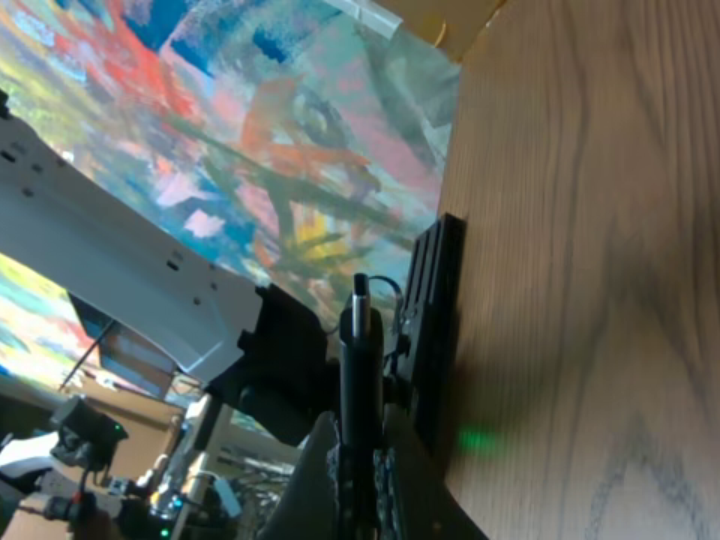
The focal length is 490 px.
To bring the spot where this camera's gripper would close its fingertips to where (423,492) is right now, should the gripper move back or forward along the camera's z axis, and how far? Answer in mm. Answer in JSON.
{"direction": "back", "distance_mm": 29}

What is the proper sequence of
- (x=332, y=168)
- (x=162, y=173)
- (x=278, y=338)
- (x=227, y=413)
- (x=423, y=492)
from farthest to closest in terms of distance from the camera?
(x=227, y=413) > (x=162, y=173) > (x=332, y=168) > (x=278, y=338) > (x=423, y=492)

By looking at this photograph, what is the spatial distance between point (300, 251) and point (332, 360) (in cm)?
94.1

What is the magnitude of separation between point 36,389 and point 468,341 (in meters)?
4.67

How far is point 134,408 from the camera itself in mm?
3458

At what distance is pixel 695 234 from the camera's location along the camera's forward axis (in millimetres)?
234

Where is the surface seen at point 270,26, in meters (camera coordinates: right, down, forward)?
(-0.142, -0.387, 0.764)

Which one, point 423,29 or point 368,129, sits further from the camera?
point 368,129

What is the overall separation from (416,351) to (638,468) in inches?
7.79

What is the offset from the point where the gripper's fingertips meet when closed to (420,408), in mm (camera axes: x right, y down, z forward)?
(49, 71, 277)

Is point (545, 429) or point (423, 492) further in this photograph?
point (545, 429)

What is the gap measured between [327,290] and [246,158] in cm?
52.0

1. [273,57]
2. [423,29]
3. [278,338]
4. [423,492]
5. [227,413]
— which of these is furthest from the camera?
[227,413]

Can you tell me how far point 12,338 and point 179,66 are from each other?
9.426 ft

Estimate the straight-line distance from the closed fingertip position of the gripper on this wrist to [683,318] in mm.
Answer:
196

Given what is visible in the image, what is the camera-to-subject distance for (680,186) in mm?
254

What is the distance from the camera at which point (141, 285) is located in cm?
28.8

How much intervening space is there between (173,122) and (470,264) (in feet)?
2.63

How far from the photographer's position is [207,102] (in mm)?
932

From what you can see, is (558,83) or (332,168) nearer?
(558,83)

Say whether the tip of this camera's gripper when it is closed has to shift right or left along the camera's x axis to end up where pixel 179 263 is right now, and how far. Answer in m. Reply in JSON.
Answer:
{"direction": "left", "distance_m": 0.112}

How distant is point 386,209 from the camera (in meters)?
1.07

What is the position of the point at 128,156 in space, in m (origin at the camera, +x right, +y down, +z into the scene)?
(-0.546, -0.267, 1.125)

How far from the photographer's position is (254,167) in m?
1.06

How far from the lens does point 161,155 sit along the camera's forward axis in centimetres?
109.4

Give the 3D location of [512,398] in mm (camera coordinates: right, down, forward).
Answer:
(96, 81, 309)

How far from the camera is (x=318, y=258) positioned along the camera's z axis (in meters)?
1.31
